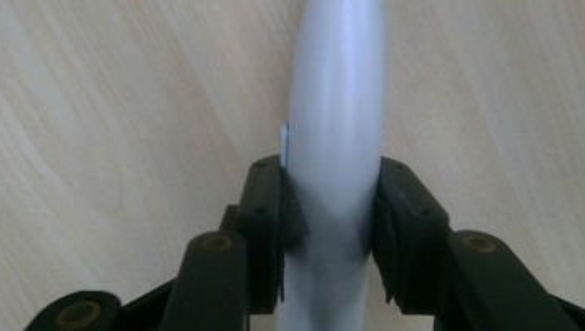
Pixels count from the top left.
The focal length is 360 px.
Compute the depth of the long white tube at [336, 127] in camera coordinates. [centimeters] About 8.6 centimeters.
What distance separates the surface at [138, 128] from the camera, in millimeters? 125 millimeters.
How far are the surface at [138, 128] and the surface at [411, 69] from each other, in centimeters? Looks like 9.7 centimeters.
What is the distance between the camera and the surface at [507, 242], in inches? Estimated at 5.4 inches.
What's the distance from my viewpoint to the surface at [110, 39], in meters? Roughly 0.120 meters.
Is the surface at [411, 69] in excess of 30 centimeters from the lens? nope
